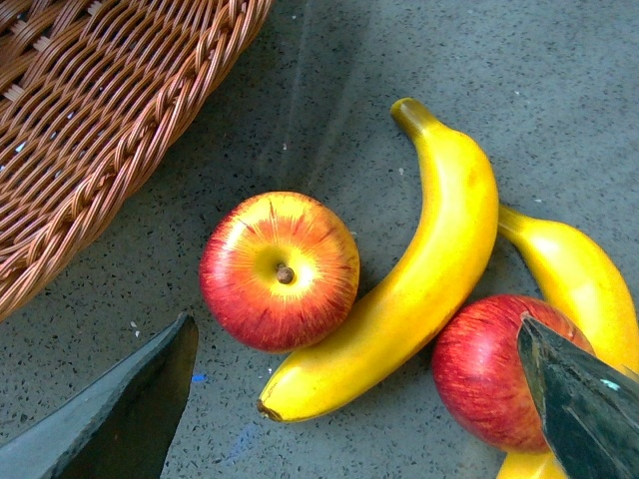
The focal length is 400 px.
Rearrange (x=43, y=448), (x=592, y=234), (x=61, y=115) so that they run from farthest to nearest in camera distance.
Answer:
(x=592, y=234) > (x=61, y=115) > (x=43, y=448)

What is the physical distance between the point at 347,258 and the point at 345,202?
0.237 feet

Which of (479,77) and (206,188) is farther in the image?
(479,77)

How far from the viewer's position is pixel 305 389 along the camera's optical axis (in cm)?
18.9

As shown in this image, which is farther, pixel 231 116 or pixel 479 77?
pixel 479 77

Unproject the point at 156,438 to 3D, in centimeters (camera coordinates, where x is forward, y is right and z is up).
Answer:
(8.0, -3.3, -3.9)

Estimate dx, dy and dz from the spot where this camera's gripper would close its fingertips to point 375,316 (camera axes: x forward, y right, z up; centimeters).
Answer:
(9.3, 1.9, -1.4)

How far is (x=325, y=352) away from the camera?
0.624ft

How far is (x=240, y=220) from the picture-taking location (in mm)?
171

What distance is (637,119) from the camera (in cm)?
27.1

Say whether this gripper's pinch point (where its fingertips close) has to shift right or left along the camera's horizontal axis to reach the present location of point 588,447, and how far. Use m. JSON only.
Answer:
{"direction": "right", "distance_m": 0.044}

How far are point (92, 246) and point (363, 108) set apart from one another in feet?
0.585

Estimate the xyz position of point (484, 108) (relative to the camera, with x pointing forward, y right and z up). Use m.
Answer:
(0.259, 0.108, 0.089)

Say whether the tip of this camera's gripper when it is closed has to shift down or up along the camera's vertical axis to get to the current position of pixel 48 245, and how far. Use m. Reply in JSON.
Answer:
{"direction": "up", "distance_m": 0.021}

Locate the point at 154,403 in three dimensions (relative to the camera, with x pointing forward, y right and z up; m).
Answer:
(0.078, -0.032, -0.031)

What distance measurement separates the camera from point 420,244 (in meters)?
0.210

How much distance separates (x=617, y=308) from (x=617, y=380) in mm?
170

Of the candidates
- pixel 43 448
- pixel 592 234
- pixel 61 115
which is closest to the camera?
pixel 43 448

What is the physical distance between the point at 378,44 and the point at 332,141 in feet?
0.244

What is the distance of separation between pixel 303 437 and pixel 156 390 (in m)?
0.161

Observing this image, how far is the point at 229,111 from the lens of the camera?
0.237 m

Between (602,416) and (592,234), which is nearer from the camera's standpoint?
(602,416)

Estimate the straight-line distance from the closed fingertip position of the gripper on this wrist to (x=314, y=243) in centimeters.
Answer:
7.2

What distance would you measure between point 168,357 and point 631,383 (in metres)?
0.090

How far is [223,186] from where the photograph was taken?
0.757ft

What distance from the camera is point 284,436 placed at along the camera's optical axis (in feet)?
0.712

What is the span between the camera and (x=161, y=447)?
0.083m
